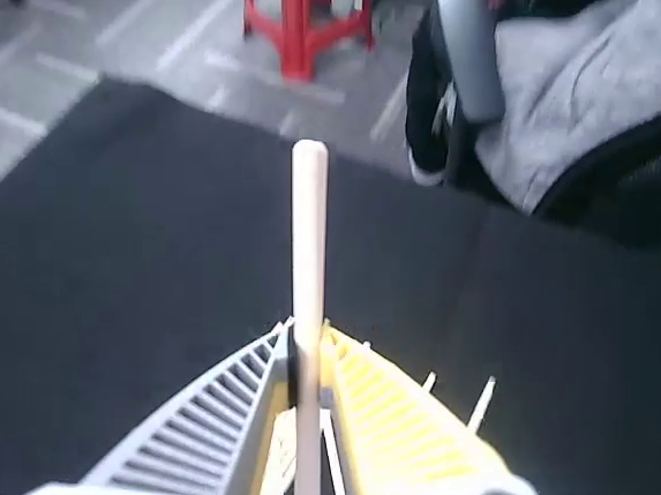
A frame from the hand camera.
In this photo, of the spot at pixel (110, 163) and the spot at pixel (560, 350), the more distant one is the spot at pixel (110, 163).
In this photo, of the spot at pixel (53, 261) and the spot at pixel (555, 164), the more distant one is the spot at pixel (555, 164).
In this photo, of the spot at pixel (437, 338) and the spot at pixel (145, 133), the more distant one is the spot at pixel (145, 133).
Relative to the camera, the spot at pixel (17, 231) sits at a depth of 0.427 m.
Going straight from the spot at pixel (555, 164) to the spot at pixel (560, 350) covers 0.286 m.
